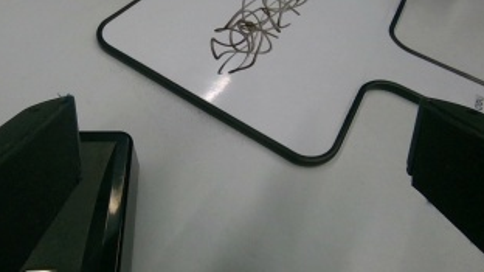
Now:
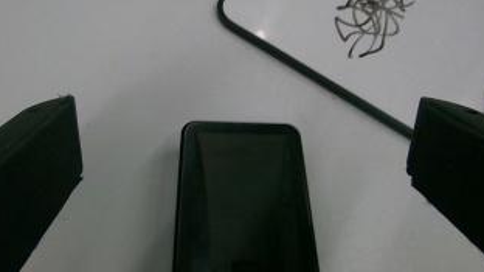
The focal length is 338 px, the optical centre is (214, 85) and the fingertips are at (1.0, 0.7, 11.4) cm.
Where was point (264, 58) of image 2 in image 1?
[136, 77]
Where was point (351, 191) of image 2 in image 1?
[201, 202]
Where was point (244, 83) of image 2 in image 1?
[111, 101]
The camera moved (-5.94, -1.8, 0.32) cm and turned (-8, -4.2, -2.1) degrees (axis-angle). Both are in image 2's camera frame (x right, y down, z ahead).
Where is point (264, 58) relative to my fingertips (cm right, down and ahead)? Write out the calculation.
In image 1: (136, 77)
Lens distortion: small
Corrected for the turn = (136, 77) rotated by (8, 4.2, 2.1) degrees = (162, 27)
Disparity in x = 162 - 264 = -102 px
Pixels from centre = 162 - 214 = -52 px
Depth = (focal length * move right - pixels from centre * move ahead) / disparity = (338 * (-5.94) - (-52) * 0.32) / (-102) = (-2007.72 - (-16.64)) / (-102) = -1991.08 / (-102) = 19.5 cm
Right of the camera = (x - centre x) * depth / focal length = (264 - 214) * 19.5 / 338 = 2.9 cm
Down from the camera = (y - centre y) * depth / focal length = (58 - 85) * 19.5 / 338 = -1.6 cm
Offset = (right, down, depth) - fingertips = (2.9, -1.6, 19.5) - (1.0, 0.7, 11.4) = (1.9, -2.3, 8.1) cm
Would closing now pinch that exact spot? no
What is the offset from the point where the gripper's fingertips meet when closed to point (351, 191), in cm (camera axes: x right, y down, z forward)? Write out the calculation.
In image 1: (201, 202)
Lens distortion: small
Corrected for the turn = (201, 202) rotated by (8, 4.2, 2.1) degrees = (223, 151)
Disparity in x = 223 - 351 = -128 px
Pixels from centre = 223 - 214 = 9 px
Depth = (focal length * move right - pixels from centre * move ahead) / disparity = (338 * (-5.94) - 9 * 0.32) / (-128) = (-2007.72 - 2.88) / (-128) = -2010.6 / (-128) = 15.7 cm
Right of the camera = (x - centre x) * depth / focal length = (351 - 214) * 15.7 / 338 = 6.4 cm
Down from the camera = (y - centre y) * depth / focal length = (191 - 85) * 15.7 / 338 = 4.9 cm
Offset = (right, down, depth) - fingertips = (6.4, 4.9, 15.7) - (1.0, 0.7, 11.4) = (5.4, 4.2, 4.3) cm
Would closing now pinch that exact spot? no
